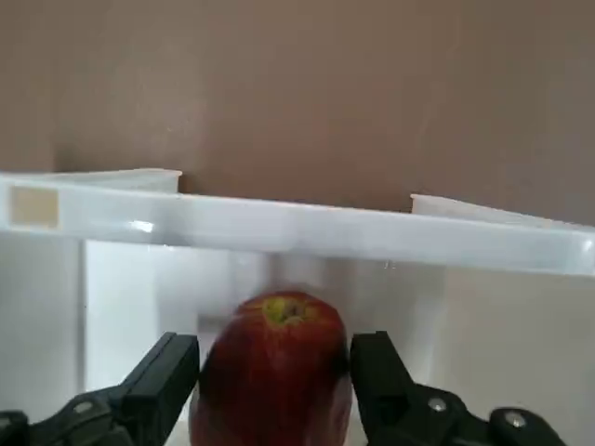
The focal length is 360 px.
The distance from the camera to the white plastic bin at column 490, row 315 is 16.8 cm.
